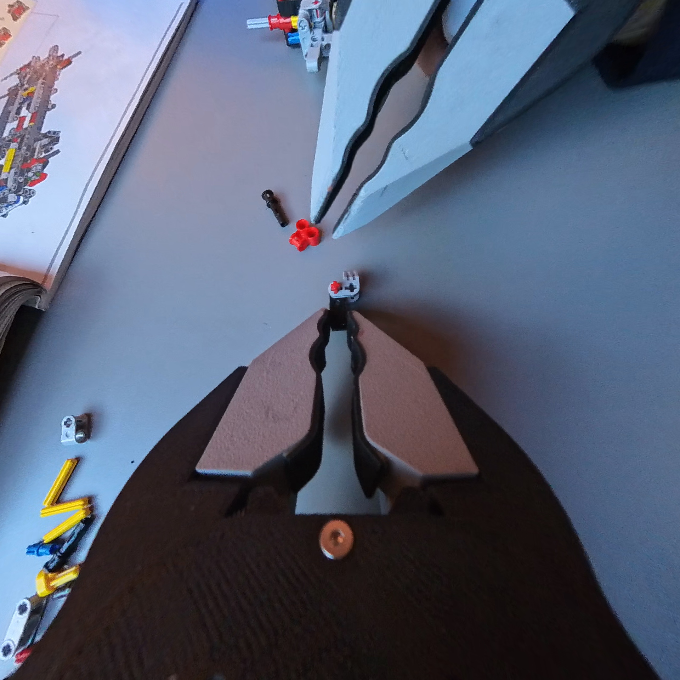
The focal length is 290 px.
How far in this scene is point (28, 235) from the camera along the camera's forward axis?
18.7 cm

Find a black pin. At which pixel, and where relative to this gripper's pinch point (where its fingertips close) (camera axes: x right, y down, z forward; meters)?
[274, 208], offset (-0.039, -0.064, 0.018)

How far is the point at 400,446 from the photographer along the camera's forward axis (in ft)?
0.229

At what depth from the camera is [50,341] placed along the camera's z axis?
17.1 centimetres

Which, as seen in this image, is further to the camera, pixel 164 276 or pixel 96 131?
pixel 96 131

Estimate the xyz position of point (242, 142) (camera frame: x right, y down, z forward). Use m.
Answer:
(-0.065, -0.132, 0.191)

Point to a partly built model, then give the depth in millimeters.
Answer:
(312,33), 183 millimeters

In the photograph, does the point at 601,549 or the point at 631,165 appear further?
the point at 631,165

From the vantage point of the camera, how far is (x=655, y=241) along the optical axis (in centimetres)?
14.6

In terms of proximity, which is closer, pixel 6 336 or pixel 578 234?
pixel 578 234

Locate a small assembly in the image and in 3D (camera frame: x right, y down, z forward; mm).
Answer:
[345,289], at (3, -25, 142)

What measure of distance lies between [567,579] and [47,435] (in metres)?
0.229

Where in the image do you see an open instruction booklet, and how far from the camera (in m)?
(55, 110), 0.212 m

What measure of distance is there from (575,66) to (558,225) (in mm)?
79

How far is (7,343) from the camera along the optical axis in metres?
0.174

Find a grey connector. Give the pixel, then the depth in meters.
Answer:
[75,429], 0.149 meters

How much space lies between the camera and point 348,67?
102 millimetres

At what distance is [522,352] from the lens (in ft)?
0.463

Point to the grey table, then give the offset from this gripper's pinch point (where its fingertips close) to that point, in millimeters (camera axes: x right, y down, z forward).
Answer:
(515, 294), offset (91, -9, -4)

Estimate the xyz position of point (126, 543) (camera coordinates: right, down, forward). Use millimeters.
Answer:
(-39, 38, 52)

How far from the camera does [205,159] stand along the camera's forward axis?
19.1cm

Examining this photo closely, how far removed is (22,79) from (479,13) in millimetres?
338
